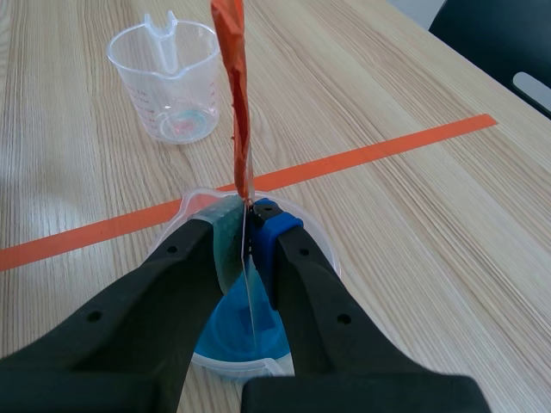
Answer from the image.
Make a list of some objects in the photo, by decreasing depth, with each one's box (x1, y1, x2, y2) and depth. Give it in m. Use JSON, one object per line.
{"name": "black chair", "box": [430, 0, 551, 119], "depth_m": 0.544}
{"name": "clear plastic measuring cup", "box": [107, 11, 220, 144], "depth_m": 0.311}
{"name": "orange tape strip", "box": [0, 114, 497, 271], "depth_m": 0.257}

